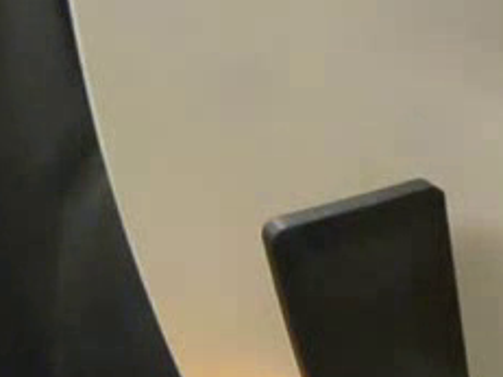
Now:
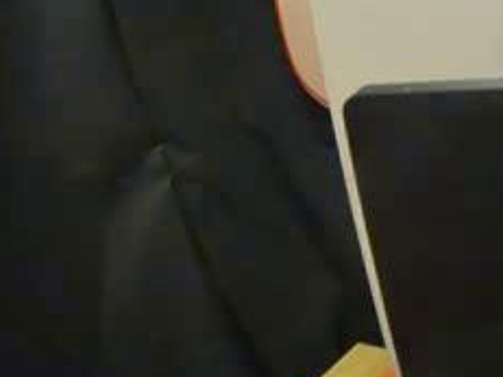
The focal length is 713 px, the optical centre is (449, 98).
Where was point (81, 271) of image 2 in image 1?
[41, 249]
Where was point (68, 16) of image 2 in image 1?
[34, 30]
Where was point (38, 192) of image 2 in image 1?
[6, 180]
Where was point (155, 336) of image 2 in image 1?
[103, 308]
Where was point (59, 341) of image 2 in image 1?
[21, 310]
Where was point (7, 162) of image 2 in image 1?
out of view
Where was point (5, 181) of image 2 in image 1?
out of view
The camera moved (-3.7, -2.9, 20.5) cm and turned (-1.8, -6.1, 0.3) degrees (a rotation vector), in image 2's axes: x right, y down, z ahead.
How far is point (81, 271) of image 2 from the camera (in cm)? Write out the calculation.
In image 1: (41, 249)
Lens distortion: too large to triangulate
Estimated depth ≈ 93.2 cm
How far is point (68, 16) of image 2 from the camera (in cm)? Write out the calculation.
In image 1: (34, 30)
Lens distortion: too large to triangulate
Estimated depth ≈ 94.8 cm
